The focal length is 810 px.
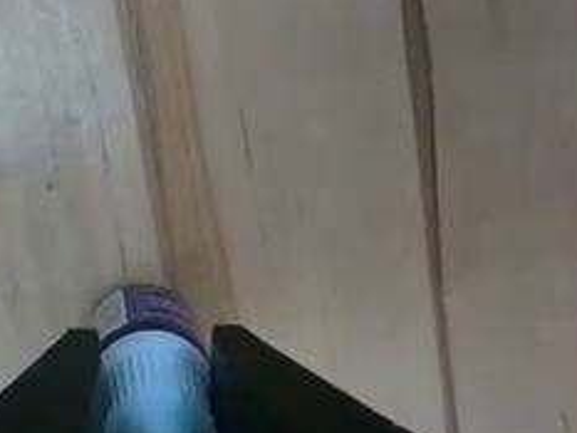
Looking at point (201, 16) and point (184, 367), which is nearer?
point (184, 367)

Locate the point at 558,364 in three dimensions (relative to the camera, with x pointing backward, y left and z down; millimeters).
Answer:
(-152, -45, 26)

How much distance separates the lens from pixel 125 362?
3.99 inches

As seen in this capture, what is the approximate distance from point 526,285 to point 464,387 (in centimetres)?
2.0

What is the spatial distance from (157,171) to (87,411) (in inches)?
2.36

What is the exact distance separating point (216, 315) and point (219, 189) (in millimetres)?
22

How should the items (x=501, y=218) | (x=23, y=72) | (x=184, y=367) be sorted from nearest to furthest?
(x=184, y=367), (x=23, y=72), (x=501, y=218)

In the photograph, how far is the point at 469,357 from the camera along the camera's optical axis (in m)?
0.149

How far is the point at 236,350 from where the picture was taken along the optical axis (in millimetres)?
99

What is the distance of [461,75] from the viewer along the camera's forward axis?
0.139 meters

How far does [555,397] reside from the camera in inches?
6.03

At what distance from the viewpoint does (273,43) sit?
0.432ft

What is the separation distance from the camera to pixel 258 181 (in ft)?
0.445

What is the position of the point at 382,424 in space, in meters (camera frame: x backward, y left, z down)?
(-0.080, -0.008, 0.020)

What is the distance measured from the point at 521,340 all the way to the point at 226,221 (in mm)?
55

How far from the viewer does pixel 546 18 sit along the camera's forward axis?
5.49 inches

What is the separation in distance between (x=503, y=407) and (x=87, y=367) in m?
0.088

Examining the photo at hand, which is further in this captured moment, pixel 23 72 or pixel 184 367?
pixel 23 72

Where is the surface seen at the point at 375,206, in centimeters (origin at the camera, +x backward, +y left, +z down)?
(-14.0, -1.3, -0.2)

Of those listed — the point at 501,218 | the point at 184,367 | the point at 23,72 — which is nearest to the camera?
the point at 184,367

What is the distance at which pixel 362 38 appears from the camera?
0.134 metres

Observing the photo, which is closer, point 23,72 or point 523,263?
point 23,72
